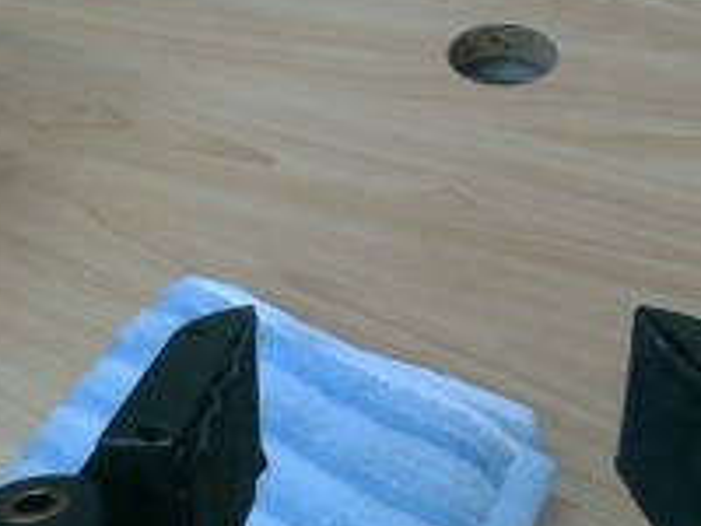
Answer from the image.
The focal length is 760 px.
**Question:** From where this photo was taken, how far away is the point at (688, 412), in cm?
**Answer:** 8

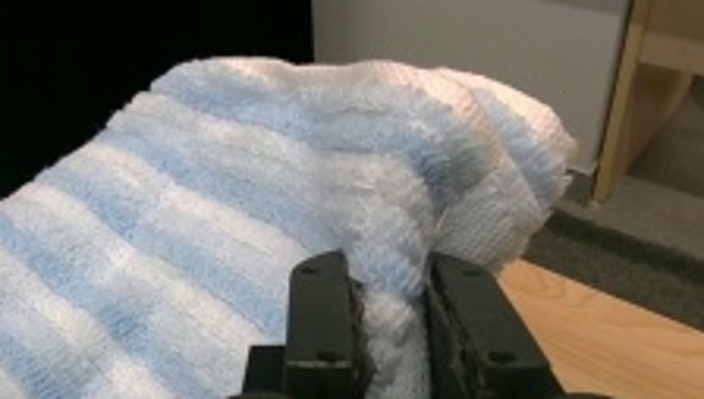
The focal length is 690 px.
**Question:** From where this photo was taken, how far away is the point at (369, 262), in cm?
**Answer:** 10

